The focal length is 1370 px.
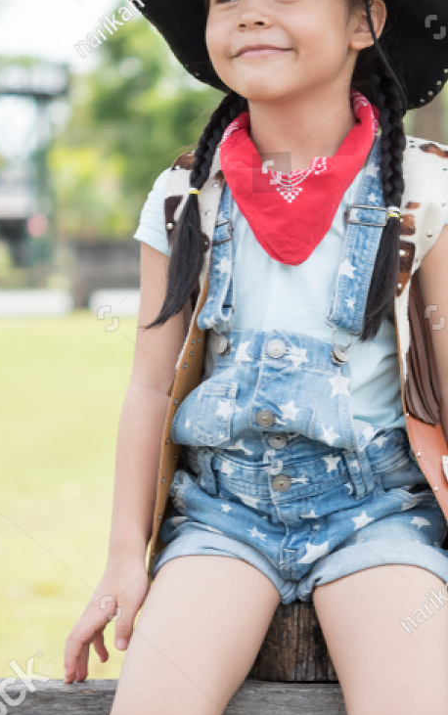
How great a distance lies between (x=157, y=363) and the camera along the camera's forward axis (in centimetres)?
200

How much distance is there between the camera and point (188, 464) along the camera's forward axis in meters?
1.98

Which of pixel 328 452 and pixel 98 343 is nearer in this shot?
pixel 328 452

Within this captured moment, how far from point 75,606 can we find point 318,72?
11.4ft

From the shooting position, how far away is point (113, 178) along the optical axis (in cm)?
4684

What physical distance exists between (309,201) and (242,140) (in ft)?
0.54

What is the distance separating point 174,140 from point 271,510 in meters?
31.4

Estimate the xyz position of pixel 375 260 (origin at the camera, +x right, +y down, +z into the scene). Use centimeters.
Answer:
(21, -13, 191)

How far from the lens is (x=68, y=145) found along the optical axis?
1646 inches

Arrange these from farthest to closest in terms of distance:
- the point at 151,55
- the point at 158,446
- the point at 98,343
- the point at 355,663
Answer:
the point at 151,55 > the point at 98,343 > the point at 158,446 > the point at 355,663

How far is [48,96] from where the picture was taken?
94.4 ft

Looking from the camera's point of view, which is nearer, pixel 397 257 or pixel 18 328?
pixel 397 257

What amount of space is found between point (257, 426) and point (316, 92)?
503 mm

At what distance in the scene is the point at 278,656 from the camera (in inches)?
69.2

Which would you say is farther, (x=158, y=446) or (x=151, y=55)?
(x=151, y=55)

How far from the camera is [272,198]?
6.47 feet

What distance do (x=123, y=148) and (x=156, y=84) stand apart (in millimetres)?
1872

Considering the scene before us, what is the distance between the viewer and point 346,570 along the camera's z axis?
1.76 meters

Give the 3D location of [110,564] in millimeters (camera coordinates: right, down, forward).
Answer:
(-158, 287, 1891)

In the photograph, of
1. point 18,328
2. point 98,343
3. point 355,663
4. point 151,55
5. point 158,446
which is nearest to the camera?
point 355,663

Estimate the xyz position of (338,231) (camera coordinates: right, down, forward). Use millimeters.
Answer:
(162, -176, 1955)

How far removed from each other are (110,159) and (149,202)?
35.2 m

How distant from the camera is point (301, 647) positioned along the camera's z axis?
175 cm
